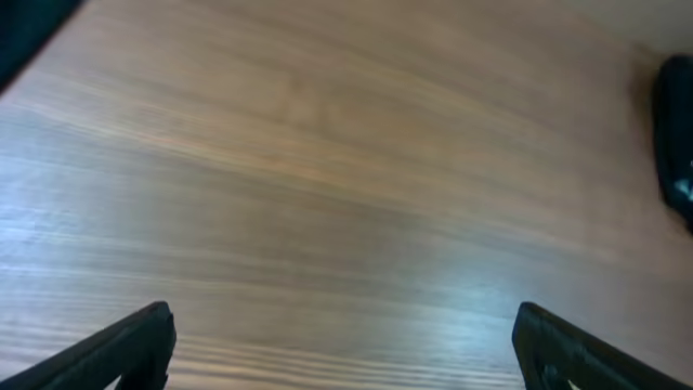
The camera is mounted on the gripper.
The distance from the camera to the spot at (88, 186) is 23.2 cm.
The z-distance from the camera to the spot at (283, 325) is 25.2 cm.
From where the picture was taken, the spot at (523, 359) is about 9.0 cm away.
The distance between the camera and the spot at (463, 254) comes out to 32.9 cm.
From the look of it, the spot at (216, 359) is 23.1 cm from the camera.
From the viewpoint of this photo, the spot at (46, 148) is 22.9 cm away.
